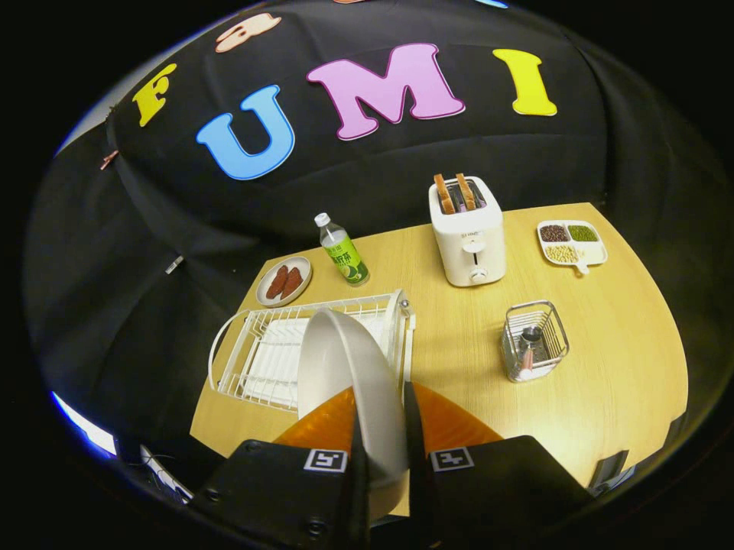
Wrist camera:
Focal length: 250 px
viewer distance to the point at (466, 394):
31.5 cm
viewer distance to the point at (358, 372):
10.8 cm
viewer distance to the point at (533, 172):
59.4 cm
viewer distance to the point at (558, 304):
35.9 cm
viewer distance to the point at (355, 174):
65.9 cm
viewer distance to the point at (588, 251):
38.6 cm
